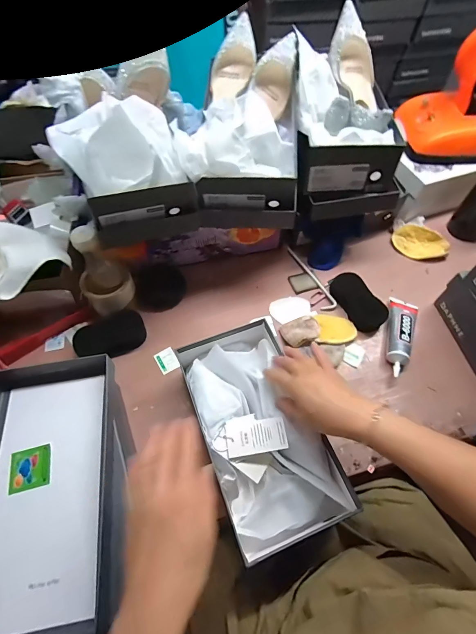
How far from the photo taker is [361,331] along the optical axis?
0.627 m

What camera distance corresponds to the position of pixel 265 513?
17.11 inches

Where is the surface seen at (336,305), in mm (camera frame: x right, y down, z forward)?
(196, -22, 650)

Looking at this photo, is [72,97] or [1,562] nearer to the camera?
[1,562]

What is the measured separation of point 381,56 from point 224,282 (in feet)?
2.458

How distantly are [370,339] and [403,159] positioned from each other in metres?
0.401

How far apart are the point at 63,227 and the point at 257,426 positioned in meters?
0.536

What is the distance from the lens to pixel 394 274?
699 mm

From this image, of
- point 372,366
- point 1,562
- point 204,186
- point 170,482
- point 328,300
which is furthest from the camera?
point 328,300

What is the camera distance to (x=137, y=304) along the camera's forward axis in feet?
2.097

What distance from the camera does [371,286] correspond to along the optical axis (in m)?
0.676

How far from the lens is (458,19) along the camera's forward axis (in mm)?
815

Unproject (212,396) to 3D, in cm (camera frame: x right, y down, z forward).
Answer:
(-3.7, 11.5, 47.2)

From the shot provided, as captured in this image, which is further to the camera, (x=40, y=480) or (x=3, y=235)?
(x=3, y=235)

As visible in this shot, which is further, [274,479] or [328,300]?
[328,300]

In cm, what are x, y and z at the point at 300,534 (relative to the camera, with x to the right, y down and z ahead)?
(8.4, 29.3, 43.8)

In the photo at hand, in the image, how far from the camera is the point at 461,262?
0.688 metres

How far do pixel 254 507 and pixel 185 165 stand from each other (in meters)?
0.488

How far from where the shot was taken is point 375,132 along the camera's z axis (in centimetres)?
54.3

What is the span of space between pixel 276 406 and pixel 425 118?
2.232 feet

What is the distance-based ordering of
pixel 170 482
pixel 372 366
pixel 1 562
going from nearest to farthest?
pixel 170 482
pixel 1 562
pixel 372 366

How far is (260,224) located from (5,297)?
0.426m

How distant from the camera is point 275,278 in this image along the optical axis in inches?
27.41
